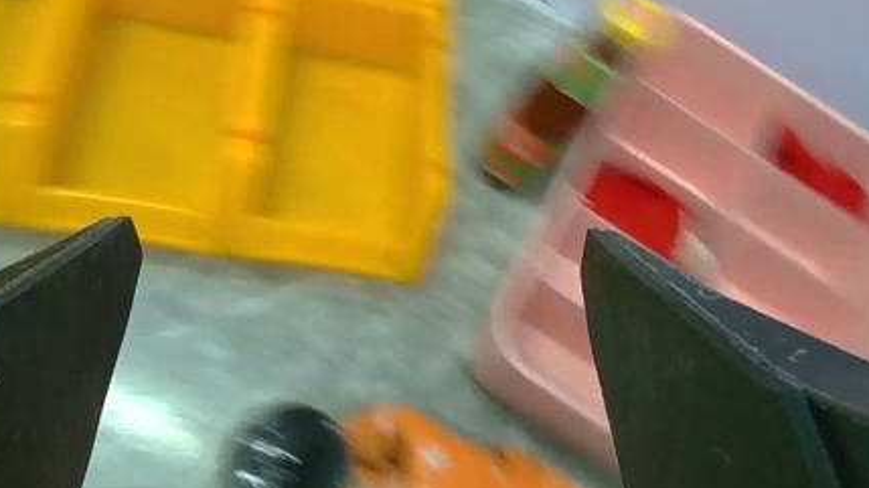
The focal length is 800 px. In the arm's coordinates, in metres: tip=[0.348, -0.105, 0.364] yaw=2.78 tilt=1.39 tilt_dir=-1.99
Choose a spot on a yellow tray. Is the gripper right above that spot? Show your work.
Yellow tray: pixel (165, 21)
Spot straight below the gripper: (196, 461)
Error right in the picture ≈ -0.060 m
Error up in the picture ≈ 0.283 m
Picture right, in the arm's axes = (cos(yaw), sin(yaw)) = (cos(2.78), sin(2.78)) = (-0.935, 0.354)
Picture up, in the arm's axes = (-sin(yaw), cos(yaw)) = (-0.354, -0.935)
Move = error right · picture right + error up · picture up = -0.060 · (-0.935, 0.354) + 0.283 · (-0.354, -0.935) = (-0.044, -0.286) m
Goal = tip + move = (0.348, -0.105) + (-0.044, -0.286) = (0.304, -0.391) m
Distance to move = √((-0.044)² + (-0.286)²) = 0.289 m
Lined up (within 0.02 m)? 0.289 ≥ 0.02, so no
